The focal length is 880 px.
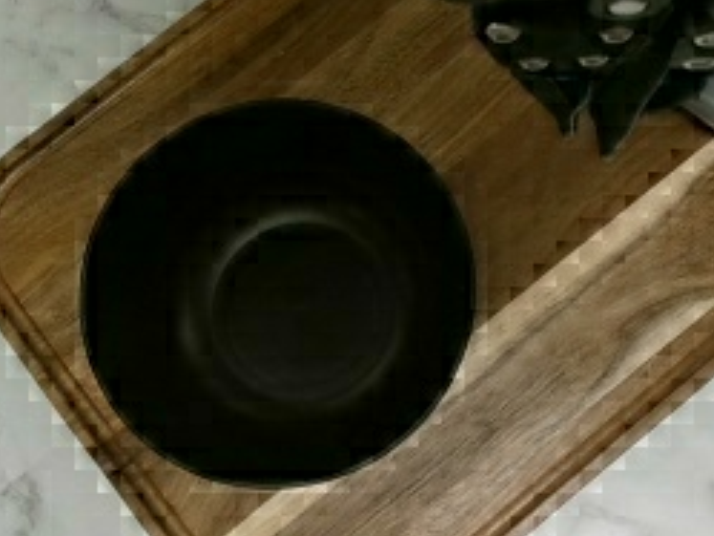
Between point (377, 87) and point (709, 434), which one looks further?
point (377, 87)

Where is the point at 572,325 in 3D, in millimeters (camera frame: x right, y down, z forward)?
(106, 28, 429)

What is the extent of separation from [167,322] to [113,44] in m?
0.167

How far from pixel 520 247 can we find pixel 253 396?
0.493 feet

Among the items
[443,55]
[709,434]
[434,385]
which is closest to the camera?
[434,385]

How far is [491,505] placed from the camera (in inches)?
16.41

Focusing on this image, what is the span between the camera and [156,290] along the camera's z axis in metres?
0.425

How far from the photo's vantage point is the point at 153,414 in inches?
15.24

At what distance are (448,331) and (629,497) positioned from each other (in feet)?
0.406

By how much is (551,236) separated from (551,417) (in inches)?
3.52

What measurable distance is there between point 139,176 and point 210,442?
12.1 centimetres

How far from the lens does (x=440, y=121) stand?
1.488ft

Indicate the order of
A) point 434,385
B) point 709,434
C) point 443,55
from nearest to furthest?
point 434,385 < point 709,434 < point 443,55

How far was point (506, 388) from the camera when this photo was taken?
42.6 cm

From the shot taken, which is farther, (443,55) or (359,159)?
(443,55)

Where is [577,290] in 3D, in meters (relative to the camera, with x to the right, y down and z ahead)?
(0.109, 0.011, 0.432)

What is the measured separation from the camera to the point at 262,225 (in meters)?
0.443

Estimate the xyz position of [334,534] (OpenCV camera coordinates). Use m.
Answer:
(-0.011, 0.126, 0.420)

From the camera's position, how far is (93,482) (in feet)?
1.476

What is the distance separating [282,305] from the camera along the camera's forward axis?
1.444ft

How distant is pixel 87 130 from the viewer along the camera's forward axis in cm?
46.8

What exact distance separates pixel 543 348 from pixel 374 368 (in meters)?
0.084
